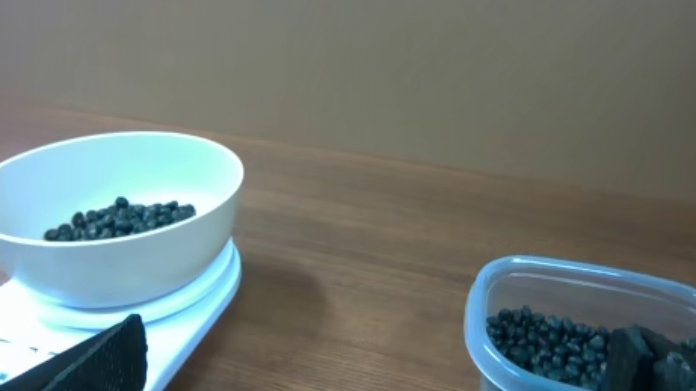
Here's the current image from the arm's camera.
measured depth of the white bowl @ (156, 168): 40.7 centimeters
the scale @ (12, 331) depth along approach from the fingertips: 16.1 centimeters
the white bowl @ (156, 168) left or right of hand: left
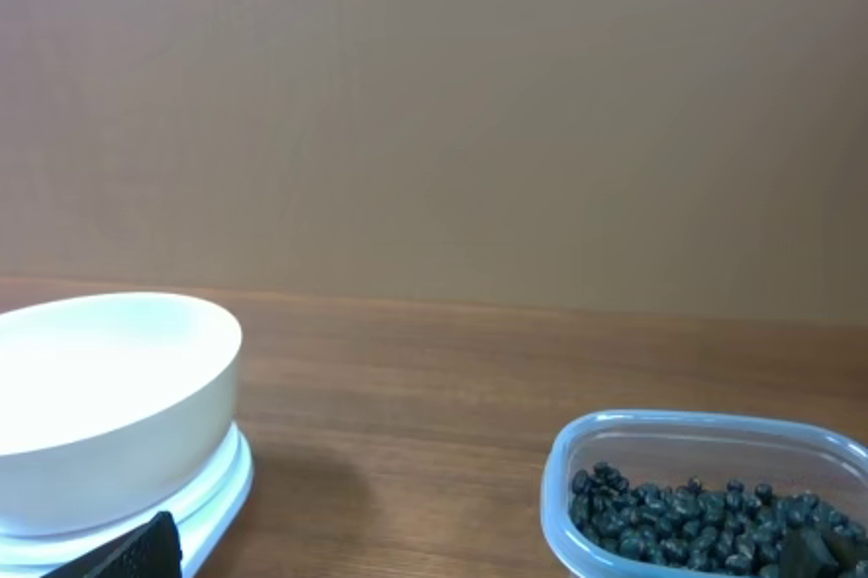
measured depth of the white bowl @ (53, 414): 37.3 centimeters
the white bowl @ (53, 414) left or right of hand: left
